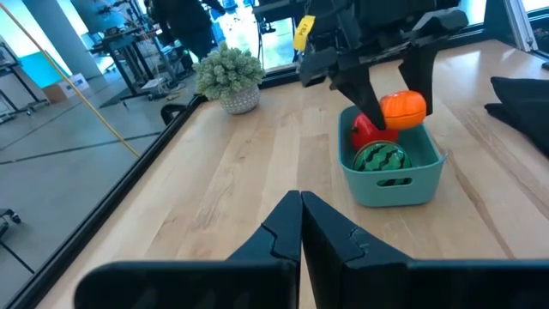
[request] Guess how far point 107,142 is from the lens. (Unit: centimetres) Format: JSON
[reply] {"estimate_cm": 306.5}
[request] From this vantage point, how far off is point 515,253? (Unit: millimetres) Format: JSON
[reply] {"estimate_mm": 229}
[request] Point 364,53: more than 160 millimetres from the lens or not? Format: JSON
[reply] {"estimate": true}
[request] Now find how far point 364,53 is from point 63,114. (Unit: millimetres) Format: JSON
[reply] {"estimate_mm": 5542}
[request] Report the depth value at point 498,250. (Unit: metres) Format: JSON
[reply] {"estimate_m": 0.234}
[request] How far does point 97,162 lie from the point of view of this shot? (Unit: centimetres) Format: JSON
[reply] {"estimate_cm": 268.0}
